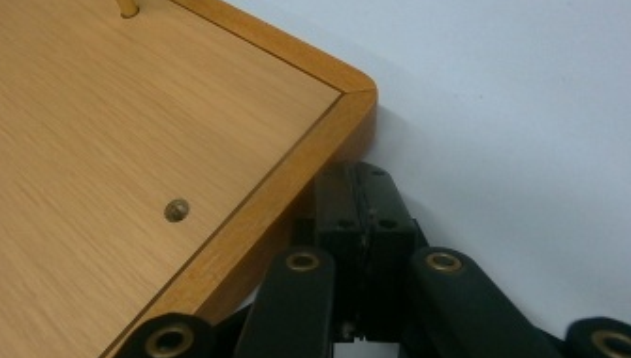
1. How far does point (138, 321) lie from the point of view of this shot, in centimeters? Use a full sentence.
In camera coordinates, point (138, 321) has a depth of 8.4 cm.
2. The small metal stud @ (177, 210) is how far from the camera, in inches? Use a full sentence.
The distance from the camera to the small metal stud @ (177, 210) is 3.8 in.
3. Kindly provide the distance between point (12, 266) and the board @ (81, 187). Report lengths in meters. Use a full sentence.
The vector from point (12, 266) to the board @ (81, 187) has a length of 0.023 m.
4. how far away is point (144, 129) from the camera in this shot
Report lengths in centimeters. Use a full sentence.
From the viewpoint of this photo, point (144, 129) is 10.9 cm away.
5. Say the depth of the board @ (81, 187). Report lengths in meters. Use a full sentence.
The board @ (81, 187) lies at roughly 0.101 m from the camera.
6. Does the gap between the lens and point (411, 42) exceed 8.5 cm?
yes
